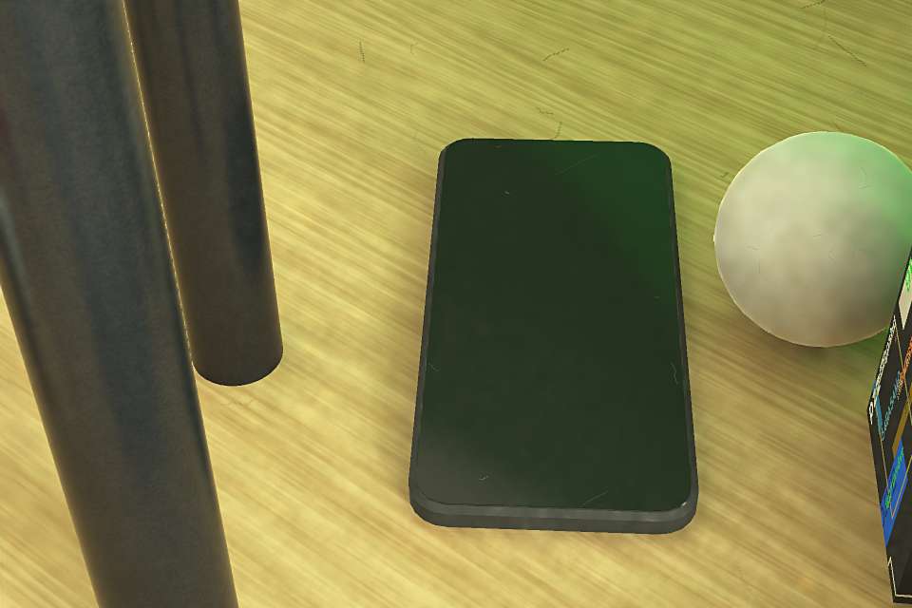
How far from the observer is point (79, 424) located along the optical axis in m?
0.23

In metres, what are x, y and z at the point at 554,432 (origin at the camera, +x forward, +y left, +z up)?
(0.372, -0.025, -0.032)

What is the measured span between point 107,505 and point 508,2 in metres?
0.33

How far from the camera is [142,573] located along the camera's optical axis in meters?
0.25

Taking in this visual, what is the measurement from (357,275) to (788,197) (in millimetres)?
126

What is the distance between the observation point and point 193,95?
330 millimetres

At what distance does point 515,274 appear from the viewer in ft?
1.36

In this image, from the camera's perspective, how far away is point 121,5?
188 mm

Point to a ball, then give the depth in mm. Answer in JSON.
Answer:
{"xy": [817, 237], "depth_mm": 366}

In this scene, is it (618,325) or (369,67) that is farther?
(369,67)

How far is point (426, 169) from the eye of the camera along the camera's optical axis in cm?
46.1

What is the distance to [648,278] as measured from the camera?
0.41 metres

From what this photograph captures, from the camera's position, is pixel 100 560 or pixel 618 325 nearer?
pixel 100 560

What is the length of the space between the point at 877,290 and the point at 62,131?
0.24m

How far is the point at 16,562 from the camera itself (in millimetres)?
355

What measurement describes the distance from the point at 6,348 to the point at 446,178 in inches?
5.33

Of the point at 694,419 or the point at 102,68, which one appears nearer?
the point at 102,68

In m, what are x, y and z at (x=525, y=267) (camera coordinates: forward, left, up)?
(0.416, -0.020, 0.010)
